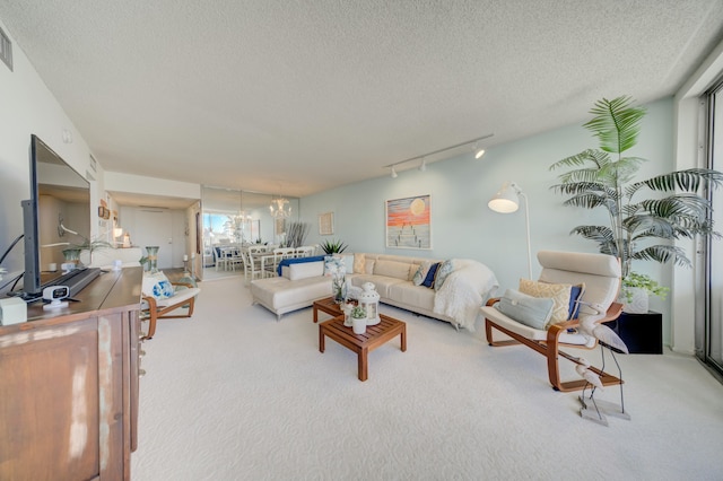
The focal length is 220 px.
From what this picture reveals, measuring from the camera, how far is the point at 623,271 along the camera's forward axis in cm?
219

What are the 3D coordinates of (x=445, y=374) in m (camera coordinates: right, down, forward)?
(0.73, 1.17, 1.93)

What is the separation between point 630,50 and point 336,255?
13.5ft

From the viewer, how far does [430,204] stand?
402 centimetres

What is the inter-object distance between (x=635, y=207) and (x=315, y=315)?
362cm

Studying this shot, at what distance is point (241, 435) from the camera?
4.50 ft

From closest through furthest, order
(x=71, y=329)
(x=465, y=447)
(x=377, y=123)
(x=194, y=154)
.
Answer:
1. (x=71, y=329)
2. (x=465, y=447)
3. (x=377, y=123)
4. (x=194, y=154)

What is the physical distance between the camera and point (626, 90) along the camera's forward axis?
206 cm

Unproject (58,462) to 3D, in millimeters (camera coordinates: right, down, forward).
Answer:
(-1204, 881, 880)

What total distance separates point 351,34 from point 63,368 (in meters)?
2.24

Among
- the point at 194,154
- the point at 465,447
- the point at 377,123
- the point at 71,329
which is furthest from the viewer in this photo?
the point at 194,154

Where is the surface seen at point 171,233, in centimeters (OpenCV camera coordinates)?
(-656, -25, 764)

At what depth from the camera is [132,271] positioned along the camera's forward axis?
2.22m

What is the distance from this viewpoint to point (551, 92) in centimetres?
205

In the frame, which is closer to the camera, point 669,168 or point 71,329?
point 71,329

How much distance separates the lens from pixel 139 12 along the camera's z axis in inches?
50.8

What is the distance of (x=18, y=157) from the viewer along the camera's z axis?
147 cm

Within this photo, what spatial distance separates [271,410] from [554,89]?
3528 millimetres

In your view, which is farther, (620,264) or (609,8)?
(620,264)

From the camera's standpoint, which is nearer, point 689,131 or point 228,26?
point 228,26

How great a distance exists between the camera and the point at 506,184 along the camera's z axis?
8.55 feet

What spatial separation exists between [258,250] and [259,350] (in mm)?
3768

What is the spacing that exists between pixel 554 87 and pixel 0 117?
158 inches
